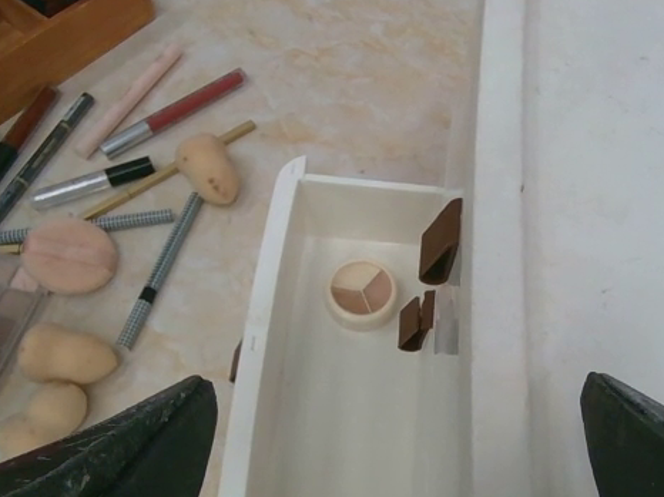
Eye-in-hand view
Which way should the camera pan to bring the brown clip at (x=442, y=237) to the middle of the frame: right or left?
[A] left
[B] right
B
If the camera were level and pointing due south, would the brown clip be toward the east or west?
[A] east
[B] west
B
